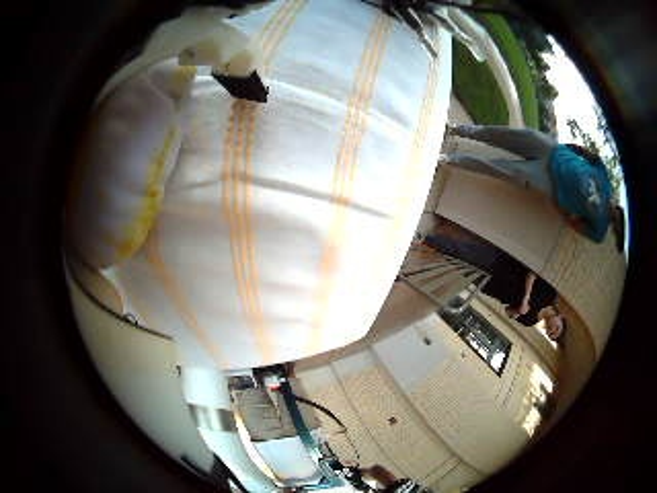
Q: The spot at pixel x=391, y=124 closer than 4.1 cm to the lens? Format: JSON
A: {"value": false}
Q: Less than 30 cm from the camera: is that where the spot at pixel x=325, y=321 is? Format: JSON
A: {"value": true}
Q: what depth is the spot at pixel x=419, y=321 at
(in cm) Format: JSON
A: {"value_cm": 314.6}
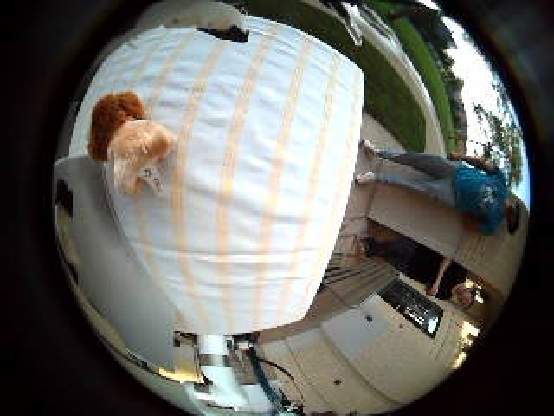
Q: The spot at pixel x=300, y=172 closer than 35 cm to the lens? Format: JSON
A: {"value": true}
Q: Less than 10 cm from the camera: is that where the spot at pixel x=315, y=122 is? Format: JSON
A: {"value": false}
Q: what depth is the spot at pixel x=341, y=134 at
(in cm) Format: JSON
A: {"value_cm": 21.1}
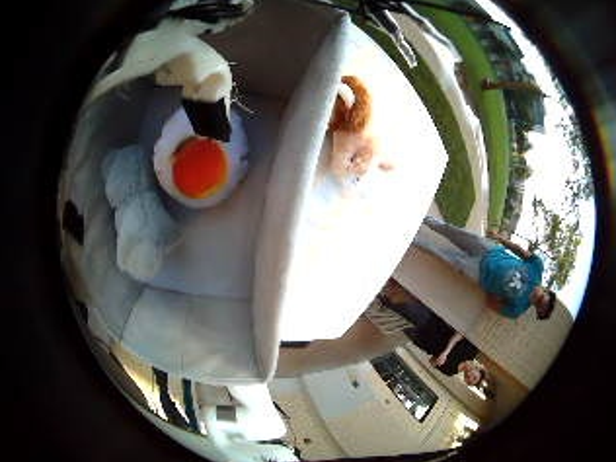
Q: The spot at pixel x=346, y=182 closer than 30 cm to the lens? Format: JSON
A: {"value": true}
Q: Less than 10 cm from the camera: is that where the spot at pixel x=398, y=153 is? Format: JSON
A: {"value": false}
Q: what depth is the spot at pixel x=193, y=182 at
(in cm) Format: JSON
A: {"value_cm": 11.5}
